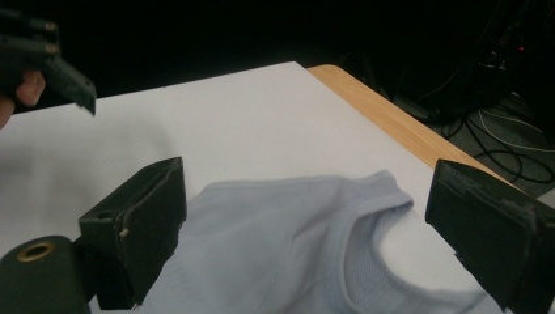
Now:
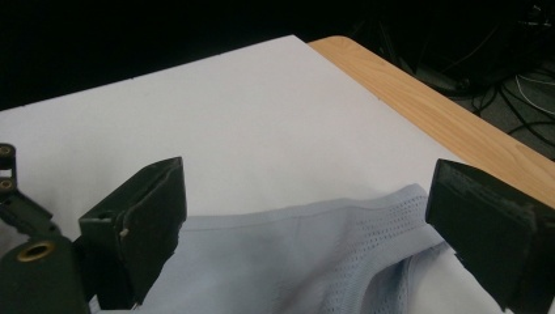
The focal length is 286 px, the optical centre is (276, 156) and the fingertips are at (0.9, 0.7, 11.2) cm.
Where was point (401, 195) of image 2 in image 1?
[376, 176]
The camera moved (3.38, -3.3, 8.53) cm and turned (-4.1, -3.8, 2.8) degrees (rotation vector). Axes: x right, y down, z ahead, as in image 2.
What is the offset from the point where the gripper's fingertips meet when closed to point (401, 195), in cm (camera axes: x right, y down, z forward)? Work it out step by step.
Same point in image 1: (376, 176)
Lens distortion: small
Corrected for the turn = (376, 176) rotated by (4.1, 3.8, -2.8) degrees = (398, 150)
Disparity in y = 150 − 195 = -45 px
Pixels from centre = 150 − 156 = -6 px
Depth = (focal length × move down − pixels from centre × move ahead) ÷ disparity = (286 × (-3.3) − (-6) × 8.53) ÷ (-45) = (-943.8 − (-51.18)) ÷ (-45) = -892.62 ÷ (-45) = 19.8 cm
Right of the camera = (x − centre x) × depth ÷ focal length = (401 − 276) × 19.8 ÷ 286 = 8.7 cm
Down from the camera = (y − centre y) × depth ÷ focal length = (195 − 156) × 19.8 ÷ 286 = 2.7 cm
From the fingertips = (right, down, depth) − fingertips = (8.7, 2.7, 19.8) − (0.9, 0.7, 11.2) = (7.8, 2.0, 8.6) cm
Between the fingers? no
